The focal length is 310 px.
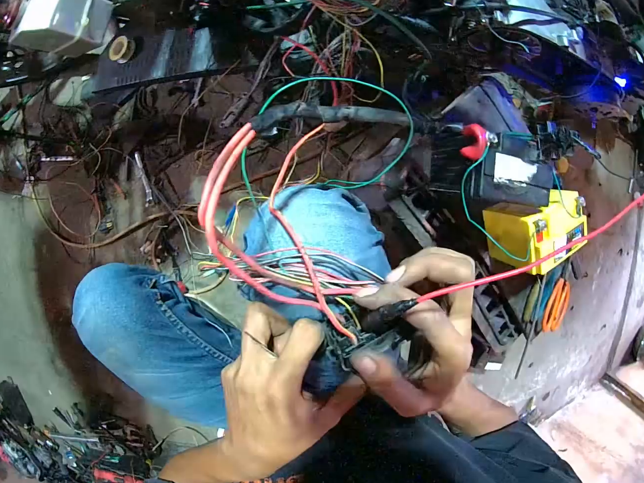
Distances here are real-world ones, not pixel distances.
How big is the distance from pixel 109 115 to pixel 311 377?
0.659 metres

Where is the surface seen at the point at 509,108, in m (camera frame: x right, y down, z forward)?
(0.280, -0.194, 0.358)

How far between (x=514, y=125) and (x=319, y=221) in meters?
0.351

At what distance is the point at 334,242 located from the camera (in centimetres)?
21.4

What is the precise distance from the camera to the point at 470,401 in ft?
0.866

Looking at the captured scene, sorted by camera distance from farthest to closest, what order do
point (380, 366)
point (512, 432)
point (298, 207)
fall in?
point (512, 432), point (298, 207), point (380, 366)

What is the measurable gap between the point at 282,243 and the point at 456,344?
137mm

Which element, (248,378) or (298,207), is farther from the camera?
(298,207)

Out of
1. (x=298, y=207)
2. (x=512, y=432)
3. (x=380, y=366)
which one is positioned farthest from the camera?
(x=512, y=432)

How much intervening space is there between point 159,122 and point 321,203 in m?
0.506

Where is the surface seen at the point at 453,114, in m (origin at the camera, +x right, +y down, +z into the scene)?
(0.169, -0.159, 0.337)

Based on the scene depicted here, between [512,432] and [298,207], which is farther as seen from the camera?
[512,432]

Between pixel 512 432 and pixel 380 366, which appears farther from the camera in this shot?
pixel 512 432

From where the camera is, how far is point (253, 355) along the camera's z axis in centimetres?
19.8

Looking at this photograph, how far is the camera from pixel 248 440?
7.61 inches

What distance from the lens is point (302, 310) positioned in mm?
215

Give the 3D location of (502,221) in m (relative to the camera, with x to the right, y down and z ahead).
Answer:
(0.225, -0.023, 0.329)

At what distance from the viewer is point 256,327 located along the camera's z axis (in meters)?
0.204

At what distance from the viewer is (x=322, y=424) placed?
0.202 meters

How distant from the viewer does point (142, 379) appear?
258 millimetres

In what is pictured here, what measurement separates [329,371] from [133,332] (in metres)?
0.188

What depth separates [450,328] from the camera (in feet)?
0.568

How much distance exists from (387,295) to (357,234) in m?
0.070
